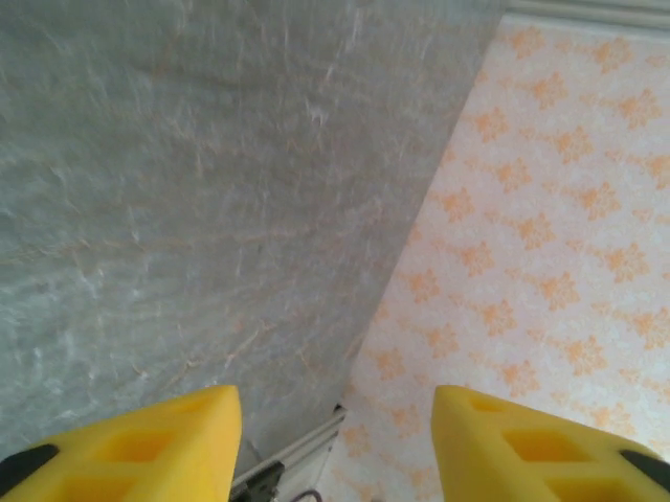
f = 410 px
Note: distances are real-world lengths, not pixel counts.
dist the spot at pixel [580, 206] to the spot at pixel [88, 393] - 65.1 centimetres.
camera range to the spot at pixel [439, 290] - 67.1 centimetres.
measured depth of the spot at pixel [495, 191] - 65.6 centimetres.
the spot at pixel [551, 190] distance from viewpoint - 62.5 centimetres.
